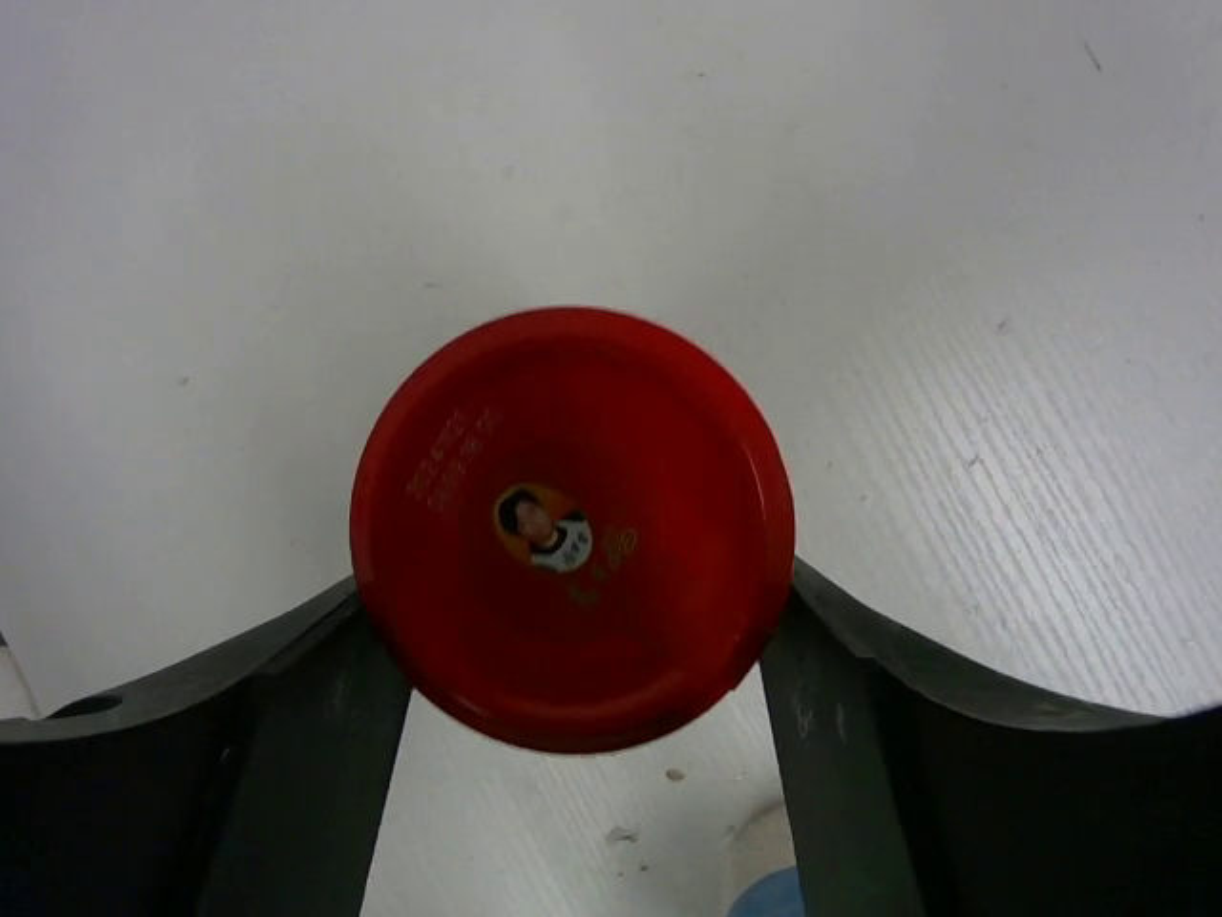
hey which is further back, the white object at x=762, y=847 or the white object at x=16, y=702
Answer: white object at x=16, y=702
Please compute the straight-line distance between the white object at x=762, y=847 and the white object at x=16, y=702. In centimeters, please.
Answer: 28.1
